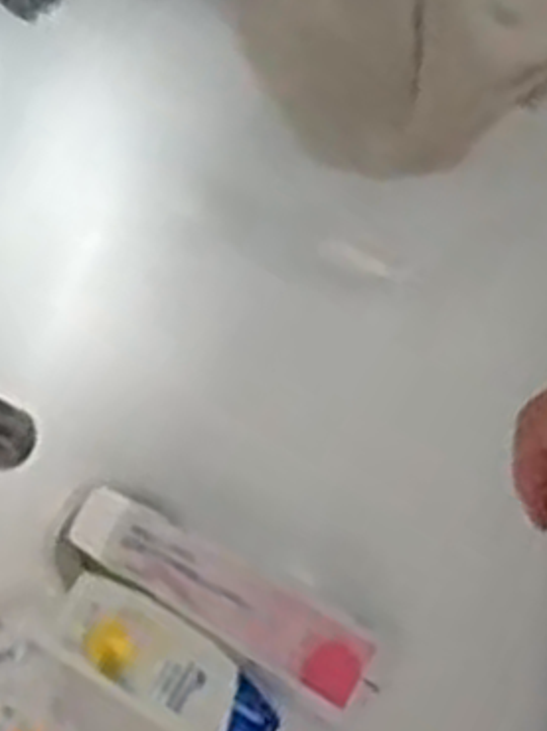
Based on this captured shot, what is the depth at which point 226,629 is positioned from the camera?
77.1 cm

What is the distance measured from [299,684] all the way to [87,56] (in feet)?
1.144

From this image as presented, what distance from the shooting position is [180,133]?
2.565 ft

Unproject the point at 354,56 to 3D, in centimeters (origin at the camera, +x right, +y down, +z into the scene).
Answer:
(4.1, -15.4, 70.4)

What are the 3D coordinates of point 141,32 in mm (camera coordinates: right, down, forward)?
(-72, -180, 763)

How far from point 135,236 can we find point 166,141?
5.5cm

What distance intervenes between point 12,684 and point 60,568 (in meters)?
0.063

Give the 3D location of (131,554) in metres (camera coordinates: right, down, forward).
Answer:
(-0.075, 0.098, 0.772)

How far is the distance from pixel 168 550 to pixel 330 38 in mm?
278

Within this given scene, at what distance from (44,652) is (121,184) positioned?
25.1cm

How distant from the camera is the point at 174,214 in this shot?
789 millimetres

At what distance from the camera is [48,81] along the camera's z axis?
2.509ft

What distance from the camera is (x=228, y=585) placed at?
2.523 ft

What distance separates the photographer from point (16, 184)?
0.773 meters

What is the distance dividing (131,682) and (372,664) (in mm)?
124

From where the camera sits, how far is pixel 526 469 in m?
0.536

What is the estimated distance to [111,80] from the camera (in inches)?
30.34

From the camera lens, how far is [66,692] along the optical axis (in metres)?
0.773
